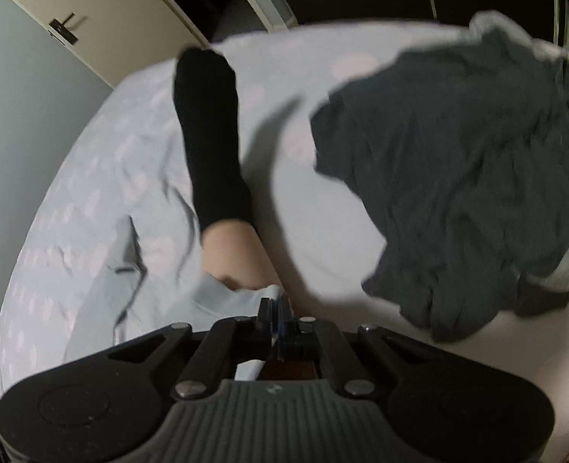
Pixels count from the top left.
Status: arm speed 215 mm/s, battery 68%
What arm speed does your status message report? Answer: 215 mm/s
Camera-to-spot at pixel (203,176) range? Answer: ~311 mm
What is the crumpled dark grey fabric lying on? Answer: The crumpled dark grey fabric is lying on a pale, patterned cloth.
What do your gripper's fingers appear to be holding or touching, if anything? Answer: The fingers appear to be at a piece of light grey-blue fabric.
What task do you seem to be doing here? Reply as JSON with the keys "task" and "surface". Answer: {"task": "handling clothes or fabric items", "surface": "pale patterned cloth"}
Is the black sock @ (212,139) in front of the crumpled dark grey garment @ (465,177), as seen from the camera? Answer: no
